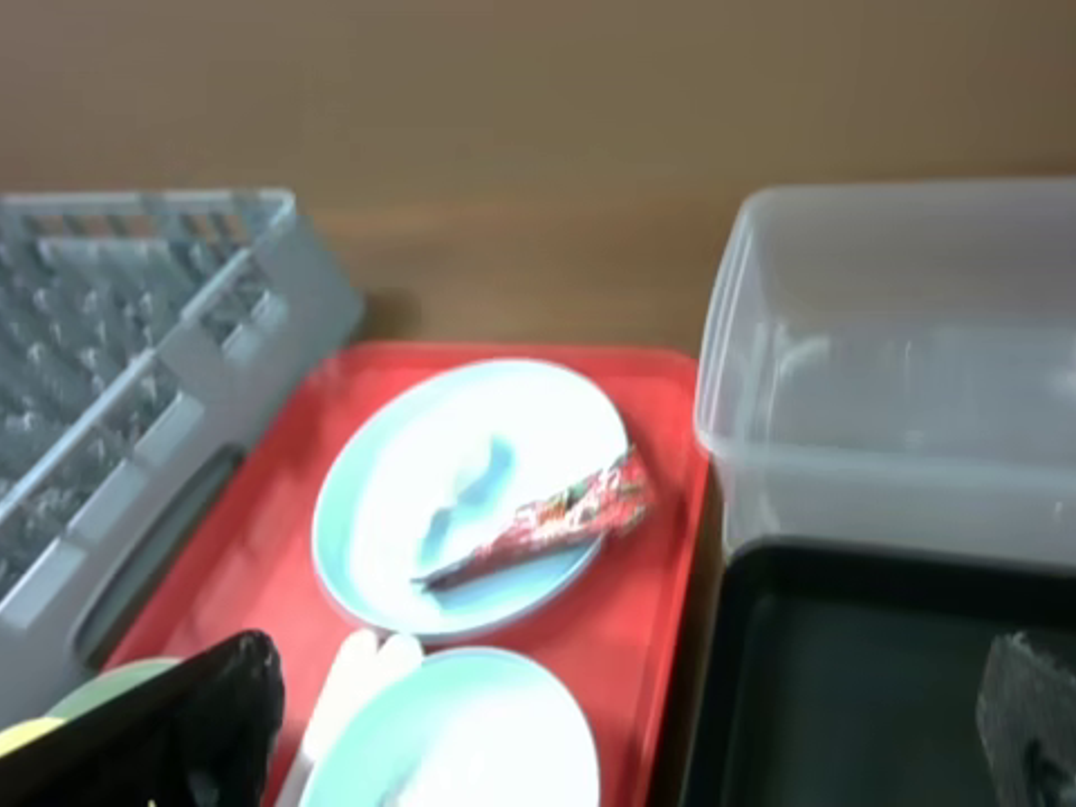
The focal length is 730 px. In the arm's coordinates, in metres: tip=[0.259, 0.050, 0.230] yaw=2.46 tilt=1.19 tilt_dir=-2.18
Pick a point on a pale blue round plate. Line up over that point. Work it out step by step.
Pale blue round plate: pixel (518, 413)
Going straight down, the gripper lands: below the picture
Gap right in the picture ≈ -0.113 m
Gap up in the picture ≈ 0.264 m
Picture right, in the arm's axes = (cos(yaw), sin(yaw)) = (cos(2.46), sin(2.46)) = (-0.777, 0.630)
Picture up, in the arm's axes = (-sin(yaw), cos(yaw)) = (-0.630, -0.777)
Move = gap right × picture right + gap up × picture up = -0.113 × (-0.777, 0.630) + 0.264 × (-0.630, -0.777) = (-0.079, -0.276) m
Target = tip + move = (0.259, 0.050) + (-0.079, -0.276) = (0.180, -0.226) m
Distance to move = √((-0.079)² + (-0.276)²) = 0.287 m
Lined up before the move (within 0.02 m)? 0.287 ≥ 0.02, so no
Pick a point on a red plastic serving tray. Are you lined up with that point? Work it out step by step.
Red plastic serving tray: pixel (240, 583)
Going straight down, the gripper lands: below the picture
Gap right in the picture ≈ -0.272 m
Gap up in the picture ≈ 0.167 m
Picture right, in the arm's axes = (cos(yaw), sin(yaw)) = (cos(2.46), sin(2.46)) = (-0.777, 0.630)
Picture up, in the arm's axes = (-sin(yaw), cos(yaw)) = (-0.630, -0.777)
Move = gap right × picture right + gap up × picture up = -0.272 × (-0.777, 0.630) + 0.167 × (-0.630, -0.777) = (0.106, -0.301) m
Target = tip + move = (0.259, 0.050) + (0.106, -0.301) = (0.365, -0.251) m
Distance to move = √(0.106² + (-0.301)²) = 0.319 m
Lined up (within 0.02 m)? 0.319 ≥ 0.02, so no
